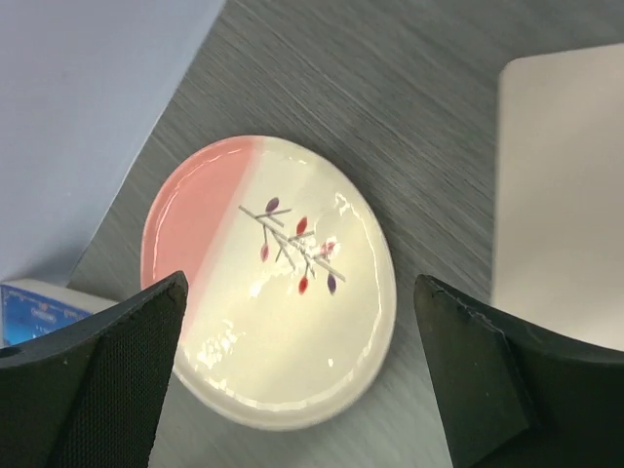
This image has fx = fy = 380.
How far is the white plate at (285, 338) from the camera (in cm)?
26.6
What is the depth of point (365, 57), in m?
0.24
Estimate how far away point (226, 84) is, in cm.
28.3
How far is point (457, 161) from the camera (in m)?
0.22
